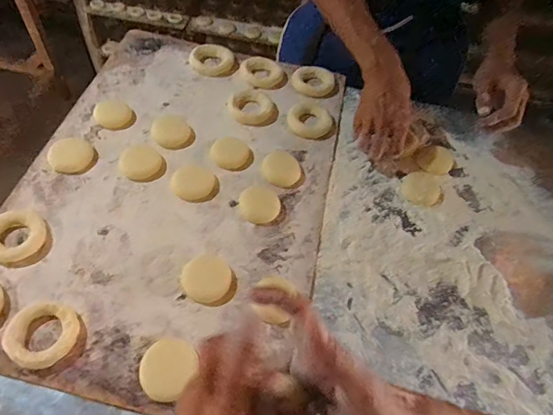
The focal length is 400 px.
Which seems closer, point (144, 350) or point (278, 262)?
point (144, 350)

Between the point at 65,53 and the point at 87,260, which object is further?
the point at 65,53

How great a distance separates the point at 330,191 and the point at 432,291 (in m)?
0.195

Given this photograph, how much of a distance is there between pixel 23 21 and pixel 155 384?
1.739 meters

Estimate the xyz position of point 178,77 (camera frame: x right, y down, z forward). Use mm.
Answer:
(-174, -230, 697)

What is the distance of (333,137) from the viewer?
25.96 inches

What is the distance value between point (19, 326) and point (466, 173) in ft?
2.159

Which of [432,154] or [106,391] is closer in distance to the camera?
[106,391]

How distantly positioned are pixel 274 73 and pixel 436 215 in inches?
14.47

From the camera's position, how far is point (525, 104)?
0.608 metres

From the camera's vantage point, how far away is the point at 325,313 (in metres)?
0.504

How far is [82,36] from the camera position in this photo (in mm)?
1725

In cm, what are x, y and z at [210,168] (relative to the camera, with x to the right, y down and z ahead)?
(-10.1, -6.0, 59.7)

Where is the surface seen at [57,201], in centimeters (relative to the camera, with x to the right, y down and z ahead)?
(-30.1, -0.9, 53.4)

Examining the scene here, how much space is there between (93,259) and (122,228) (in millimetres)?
53

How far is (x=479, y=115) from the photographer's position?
64.6cm

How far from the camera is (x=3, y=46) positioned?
1.695 m

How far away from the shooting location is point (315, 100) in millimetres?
691

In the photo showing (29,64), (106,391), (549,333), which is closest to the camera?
(106,391)

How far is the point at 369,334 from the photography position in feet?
1.626

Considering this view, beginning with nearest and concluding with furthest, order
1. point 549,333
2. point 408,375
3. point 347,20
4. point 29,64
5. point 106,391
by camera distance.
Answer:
point 106,391 → point 408,375 → point 549,333 → point 347,20 → point 29,64

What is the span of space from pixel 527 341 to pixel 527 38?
1.271 feet

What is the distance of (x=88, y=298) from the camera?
1.524ft
